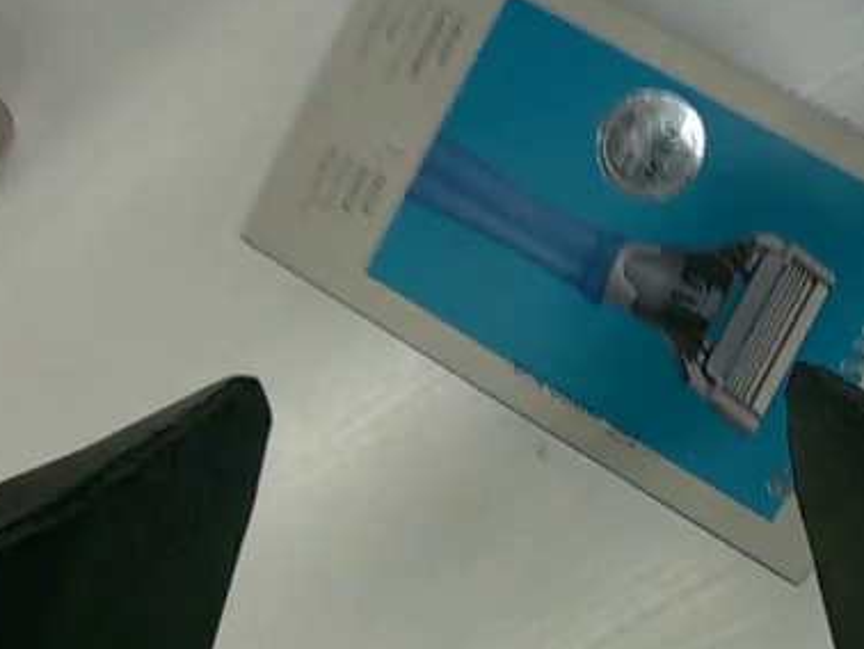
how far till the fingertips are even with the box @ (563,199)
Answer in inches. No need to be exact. Around 4 in forward.
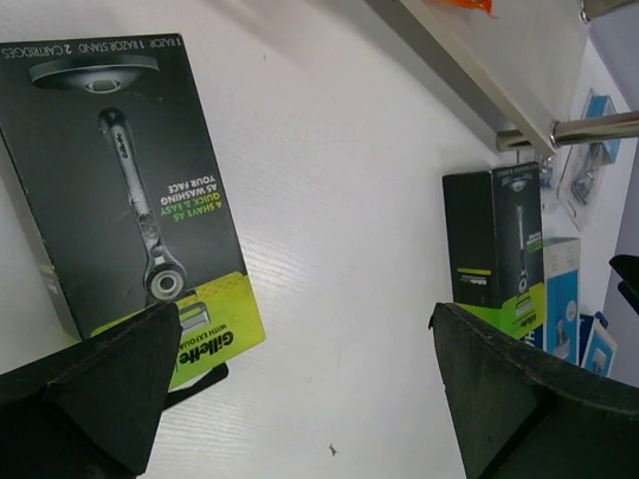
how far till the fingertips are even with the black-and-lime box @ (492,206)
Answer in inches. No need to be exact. Around 9 in forward.
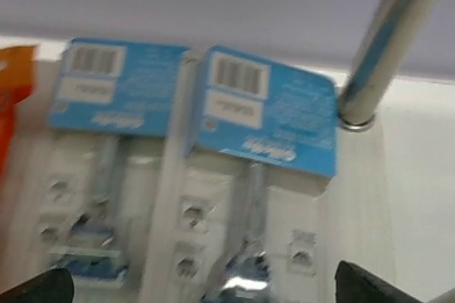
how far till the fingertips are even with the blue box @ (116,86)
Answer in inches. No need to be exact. Around 6 in forward.
